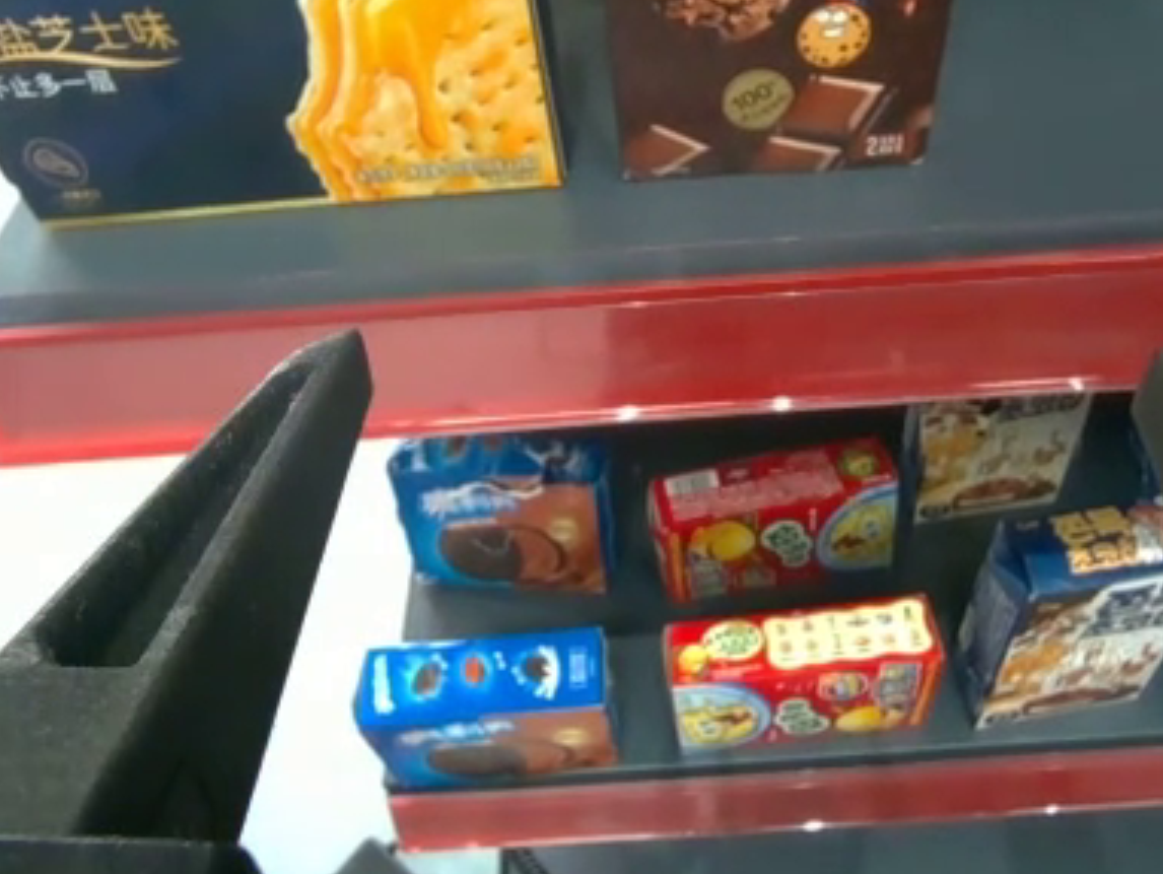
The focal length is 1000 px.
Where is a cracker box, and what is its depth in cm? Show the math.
Pixel: (799, 674)
Edge pixels: (671, 689), (943, 658)
Size in the image = sqrt((943 - 671)^2 + (689 - 658)^2) = 274 px
Physical size: about 14.1 cm
Distance from the camera = focal length * physical size / size in the image = 1000 * 14.1 / 274 = 51.5 cm
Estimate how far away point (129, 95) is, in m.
0.25
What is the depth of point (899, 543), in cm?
63.5
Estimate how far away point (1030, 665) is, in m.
0.51
